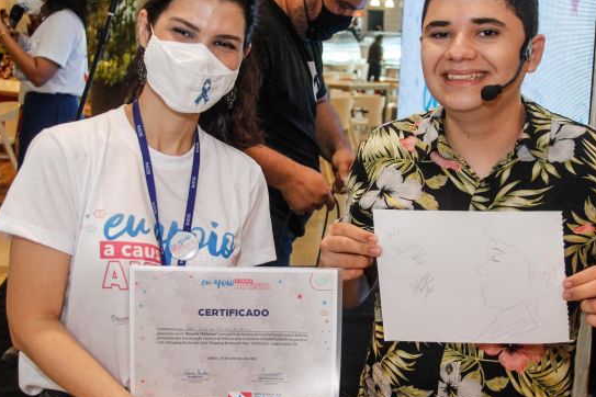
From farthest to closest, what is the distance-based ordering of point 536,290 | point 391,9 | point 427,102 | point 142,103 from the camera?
point 391,9, point 427,102, point 142,103, point 536,290

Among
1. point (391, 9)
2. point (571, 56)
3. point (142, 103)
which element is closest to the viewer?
point (142, 103)

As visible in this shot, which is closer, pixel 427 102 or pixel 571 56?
pixel 571 56

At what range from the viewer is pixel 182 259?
1.31 meters

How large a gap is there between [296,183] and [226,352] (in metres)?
1.15

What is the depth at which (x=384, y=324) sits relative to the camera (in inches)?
48.0

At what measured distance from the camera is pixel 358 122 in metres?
9.77

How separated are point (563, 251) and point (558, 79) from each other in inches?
73.0

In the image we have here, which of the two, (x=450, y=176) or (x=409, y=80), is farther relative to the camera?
(x=409, y=80)

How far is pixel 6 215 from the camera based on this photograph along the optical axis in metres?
1.24

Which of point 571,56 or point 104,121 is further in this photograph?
point 571,56

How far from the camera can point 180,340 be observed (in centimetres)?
117

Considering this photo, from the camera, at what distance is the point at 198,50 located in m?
1.39

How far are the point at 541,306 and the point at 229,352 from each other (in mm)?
477

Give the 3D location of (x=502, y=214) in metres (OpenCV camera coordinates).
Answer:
(0.30, 0.02, 1.16)

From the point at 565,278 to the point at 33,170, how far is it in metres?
0.85

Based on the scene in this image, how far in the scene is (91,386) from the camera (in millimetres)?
1220

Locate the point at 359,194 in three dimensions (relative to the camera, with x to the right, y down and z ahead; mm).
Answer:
(107, -7, 1353)

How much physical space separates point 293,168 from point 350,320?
2458 mm

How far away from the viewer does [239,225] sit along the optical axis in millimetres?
1408

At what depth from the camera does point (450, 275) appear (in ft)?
3.90

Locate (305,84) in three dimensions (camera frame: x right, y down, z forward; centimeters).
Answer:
(3, -37, 253)

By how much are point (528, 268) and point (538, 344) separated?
0.52ft
